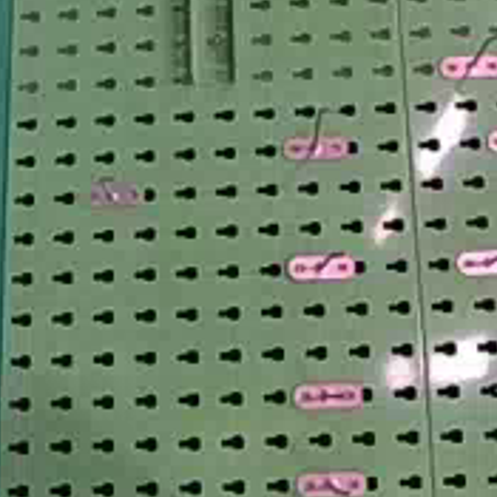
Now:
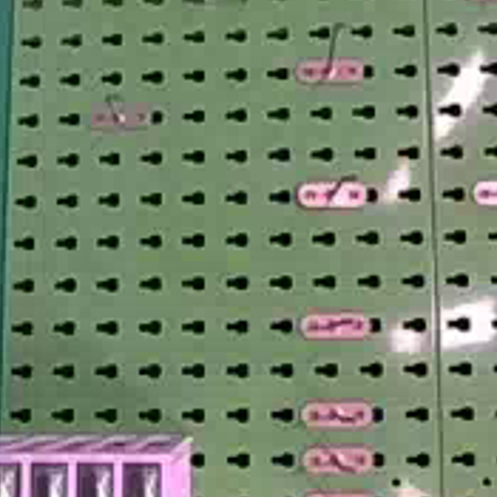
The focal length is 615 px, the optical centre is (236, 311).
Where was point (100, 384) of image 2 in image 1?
[97, 459]
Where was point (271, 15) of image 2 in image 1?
[257, 95]
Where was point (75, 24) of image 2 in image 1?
[69, 106]
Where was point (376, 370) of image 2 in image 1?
[368, 439]
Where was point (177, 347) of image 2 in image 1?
[173, 420]
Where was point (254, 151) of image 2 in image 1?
[244, 226]
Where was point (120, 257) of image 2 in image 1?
[115, 332]
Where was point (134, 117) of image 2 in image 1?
[127, 195]
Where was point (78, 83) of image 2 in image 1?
[72, 163]
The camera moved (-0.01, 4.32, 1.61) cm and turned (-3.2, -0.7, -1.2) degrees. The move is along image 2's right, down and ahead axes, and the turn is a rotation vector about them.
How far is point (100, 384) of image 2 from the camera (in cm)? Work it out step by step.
In image 1: (97, 459)
Lens distortion: small
With the camera's turn undone = (97, 459) rotated by (3.2, 0.7, 1.2) degrees = (104, 420)
Parallax in y = 420 − 384 = 36 px
Pixels from centre = 420 − 311 = 109 px
Depth = (focal length × move down − pixels from centre × move ahead) / parallax = (615 × 4.32 − 109 × 1.61) / 36 = (2656.8 − 175.49) / 36 = 2481.31 / 36 = 68.9 cm
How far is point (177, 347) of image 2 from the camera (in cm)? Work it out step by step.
In image 1: (173, 420)
Lens distortion: small
With the camera's turn undone = (173, 420) rotated by (3.2, 0.7, 1.2) degrees = (179, 384)
Parallax in y = 384 − 347 = 37 px
Pixels from centre = 384 − 311 = 73 px
Depth = (focal length × move down − pixels from centre × move ahead) / parallax = (615 × 4.32 − 73 × 1.61) / 37 = (2656.8 − 117.53) / 37 = 2539.27 / 37 = 68.6 cm
